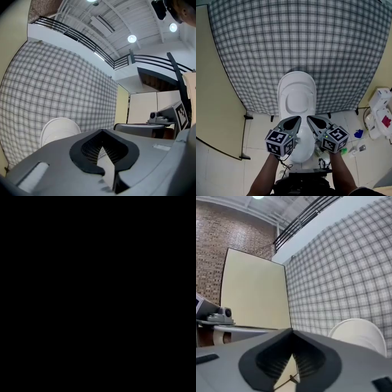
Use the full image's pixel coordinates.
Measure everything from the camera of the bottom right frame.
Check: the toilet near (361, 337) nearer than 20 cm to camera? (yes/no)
no
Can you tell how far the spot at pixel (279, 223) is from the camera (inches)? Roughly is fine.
around 139 in
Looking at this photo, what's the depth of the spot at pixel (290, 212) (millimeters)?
around 2950 mm
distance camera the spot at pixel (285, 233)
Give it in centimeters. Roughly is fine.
around 265 cm
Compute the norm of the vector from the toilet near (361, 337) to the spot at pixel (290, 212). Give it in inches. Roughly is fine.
around 189 in
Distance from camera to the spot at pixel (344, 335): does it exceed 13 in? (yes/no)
yes
